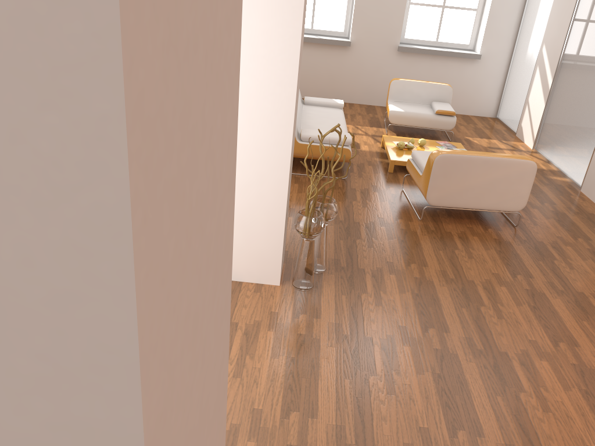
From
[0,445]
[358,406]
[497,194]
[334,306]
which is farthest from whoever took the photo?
[497,194]

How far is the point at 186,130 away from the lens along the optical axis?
52cm

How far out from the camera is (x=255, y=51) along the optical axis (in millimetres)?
2833

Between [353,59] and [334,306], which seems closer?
[334,306]

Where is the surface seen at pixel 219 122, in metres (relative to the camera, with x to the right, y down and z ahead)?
(-0.11, -0.14, 0.70)

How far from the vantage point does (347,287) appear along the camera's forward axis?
11.6ft

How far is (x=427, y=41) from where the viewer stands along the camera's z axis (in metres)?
8.64

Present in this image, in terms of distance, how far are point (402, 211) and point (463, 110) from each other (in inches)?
186

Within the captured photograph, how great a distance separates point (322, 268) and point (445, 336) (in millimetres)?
968

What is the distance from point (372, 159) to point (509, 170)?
1959mm

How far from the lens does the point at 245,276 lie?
3.46 meters

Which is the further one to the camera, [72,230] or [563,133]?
[563,133]

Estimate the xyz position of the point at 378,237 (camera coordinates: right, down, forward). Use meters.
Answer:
(0.67, 0.12, 4.27)

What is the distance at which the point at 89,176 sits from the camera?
38 cm

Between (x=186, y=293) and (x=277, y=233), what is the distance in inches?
106

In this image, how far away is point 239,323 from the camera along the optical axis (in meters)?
3.06

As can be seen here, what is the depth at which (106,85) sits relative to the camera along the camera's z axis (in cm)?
35

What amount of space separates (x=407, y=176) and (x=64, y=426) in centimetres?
543

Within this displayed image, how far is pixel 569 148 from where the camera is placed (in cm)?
615

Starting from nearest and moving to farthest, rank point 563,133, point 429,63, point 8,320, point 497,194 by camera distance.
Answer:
point 8,320
point 497,194
point 563,133
point 429,63

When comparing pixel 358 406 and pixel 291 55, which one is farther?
pixel 291 55

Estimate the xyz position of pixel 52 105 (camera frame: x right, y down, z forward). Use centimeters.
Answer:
(-17, -8, 35)

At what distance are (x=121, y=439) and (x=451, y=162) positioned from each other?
420 cm
